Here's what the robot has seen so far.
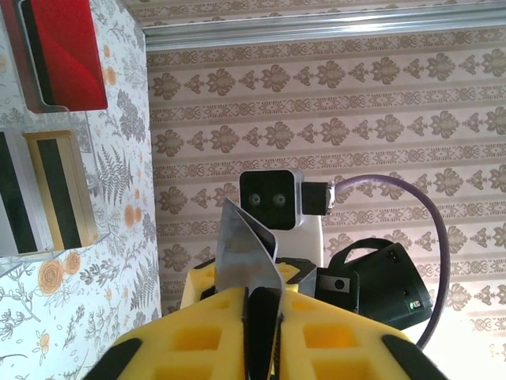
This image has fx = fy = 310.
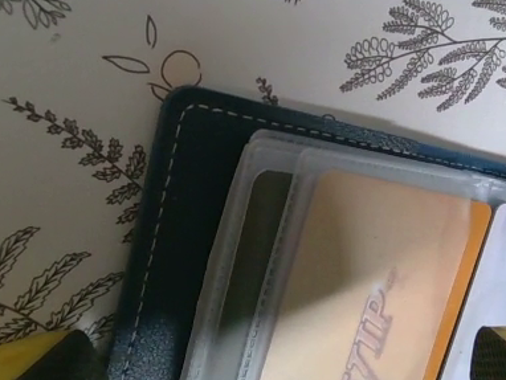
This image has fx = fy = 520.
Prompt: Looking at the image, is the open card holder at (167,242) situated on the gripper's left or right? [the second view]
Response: Left.

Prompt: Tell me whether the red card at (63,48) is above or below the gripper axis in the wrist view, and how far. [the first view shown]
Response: Up by 68 millimetres.

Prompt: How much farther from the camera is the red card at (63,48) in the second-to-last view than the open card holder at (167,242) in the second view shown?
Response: 134 millimetres.

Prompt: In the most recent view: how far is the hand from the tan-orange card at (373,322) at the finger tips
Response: 33 millimetres.

